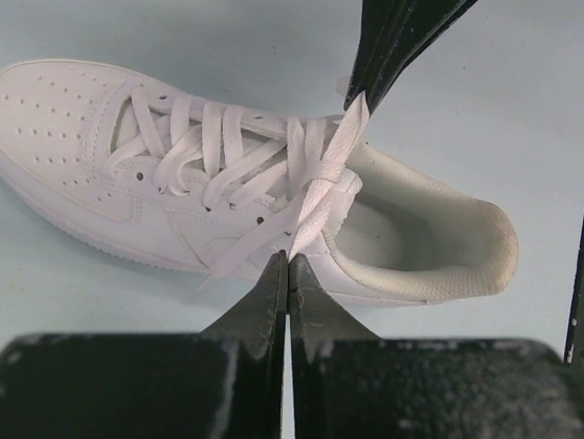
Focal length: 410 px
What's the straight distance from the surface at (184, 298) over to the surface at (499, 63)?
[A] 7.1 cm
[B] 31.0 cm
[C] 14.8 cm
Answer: B
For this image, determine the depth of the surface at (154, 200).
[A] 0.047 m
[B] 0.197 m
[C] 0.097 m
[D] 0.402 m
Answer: B
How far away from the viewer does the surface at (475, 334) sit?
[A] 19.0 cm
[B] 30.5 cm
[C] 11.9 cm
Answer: B
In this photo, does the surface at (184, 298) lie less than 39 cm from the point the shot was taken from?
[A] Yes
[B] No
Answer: A
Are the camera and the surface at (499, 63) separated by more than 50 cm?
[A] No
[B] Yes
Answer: A
